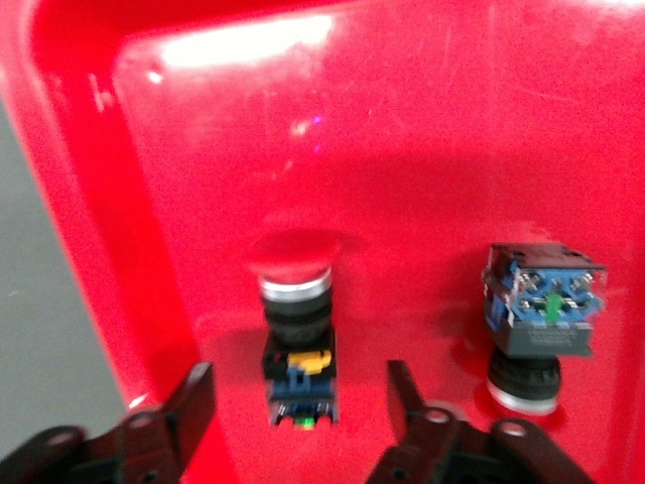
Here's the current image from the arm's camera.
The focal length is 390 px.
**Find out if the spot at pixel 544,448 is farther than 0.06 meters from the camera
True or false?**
True

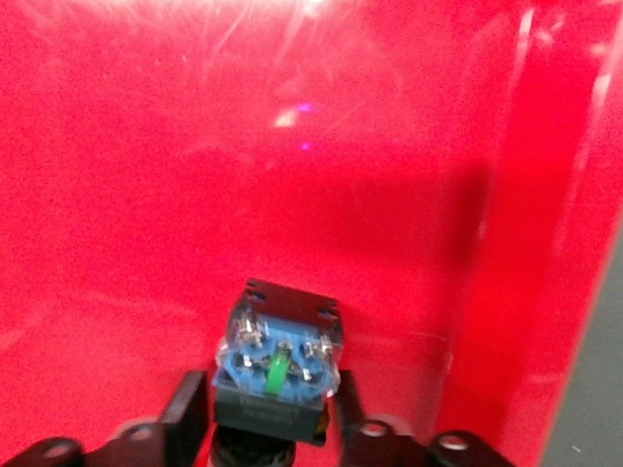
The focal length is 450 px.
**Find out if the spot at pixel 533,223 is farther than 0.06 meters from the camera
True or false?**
True

